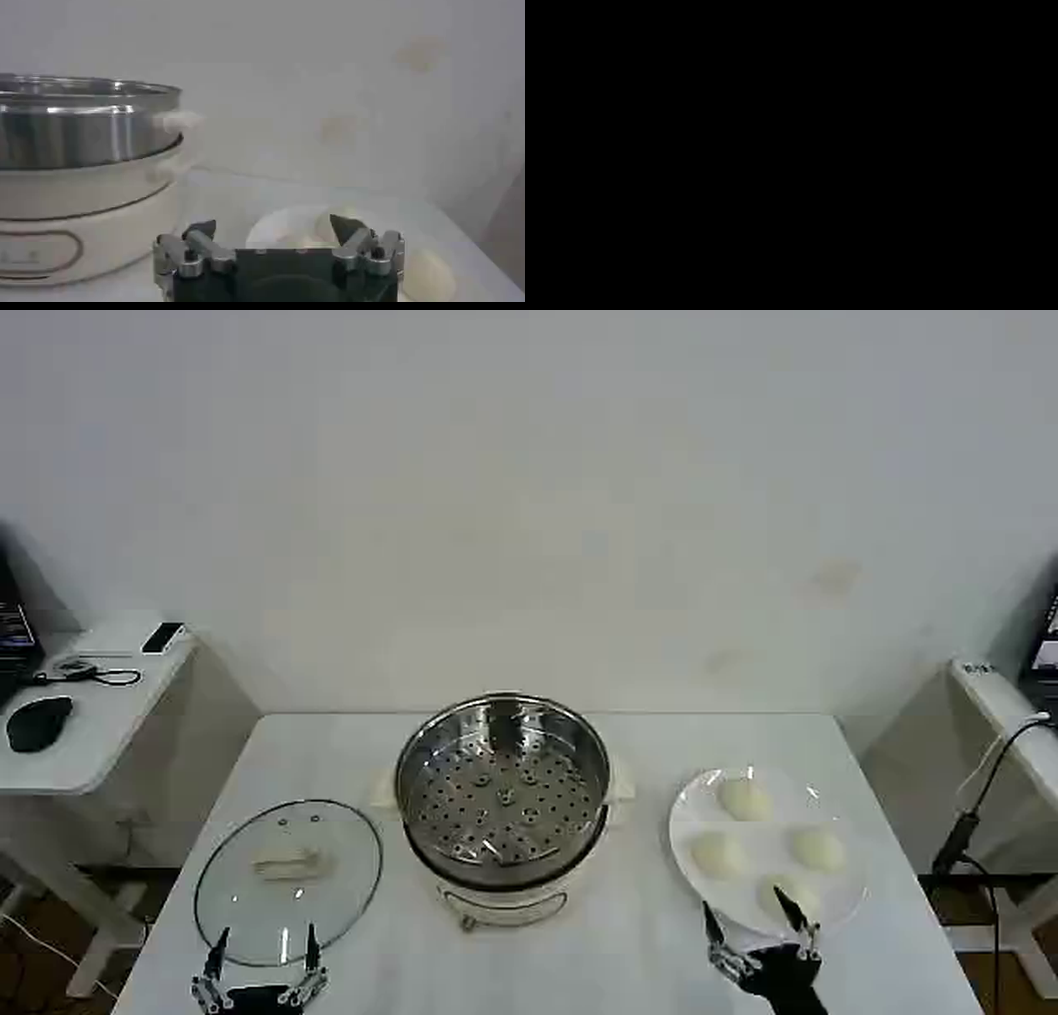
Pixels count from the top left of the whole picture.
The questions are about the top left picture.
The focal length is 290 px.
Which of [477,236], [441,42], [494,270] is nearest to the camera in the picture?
[494,270]

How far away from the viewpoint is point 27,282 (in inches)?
11.76

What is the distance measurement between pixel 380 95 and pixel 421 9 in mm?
175

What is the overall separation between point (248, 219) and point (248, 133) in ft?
0.747

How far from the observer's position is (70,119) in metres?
0.279

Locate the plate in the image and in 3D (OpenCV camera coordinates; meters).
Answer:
(285, 227), at (0.039, 0.128, 0.474)

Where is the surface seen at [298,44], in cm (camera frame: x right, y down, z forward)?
(7.6, -22.1, 60.1)

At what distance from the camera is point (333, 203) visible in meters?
0.593

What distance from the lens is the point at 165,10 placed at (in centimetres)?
63.7

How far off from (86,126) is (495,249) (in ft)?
2.791

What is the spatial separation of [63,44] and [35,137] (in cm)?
58.2

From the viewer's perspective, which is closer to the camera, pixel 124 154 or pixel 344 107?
pixel 124 154

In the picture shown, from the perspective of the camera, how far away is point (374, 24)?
22.32 inches

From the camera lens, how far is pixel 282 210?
1.676 feet

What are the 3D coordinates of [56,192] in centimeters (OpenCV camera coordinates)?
(-20.9, 4.2, 28.5)

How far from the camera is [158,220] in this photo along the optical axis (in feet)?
1.259

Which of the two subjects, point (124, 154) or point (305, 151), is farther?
point (305, 151)

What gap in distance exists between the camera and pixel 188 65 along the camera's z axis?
665mm
